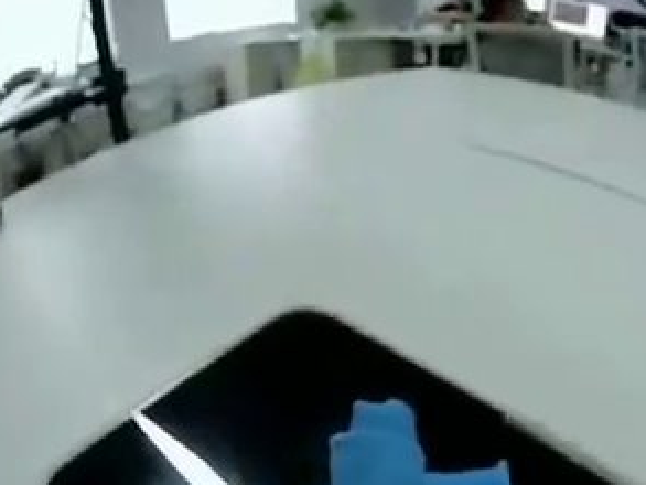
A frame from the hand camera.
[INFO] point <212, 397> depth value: 18.4 centimeters
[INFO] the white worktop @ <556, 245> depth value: 28.6 centimeters
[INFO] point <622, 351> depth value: 19.2 centimeters
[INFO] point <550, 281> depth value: 24.8 centimeters
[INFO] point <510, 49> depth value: 182.3 centimeters
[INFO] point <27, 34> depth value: 341.4 centimeters
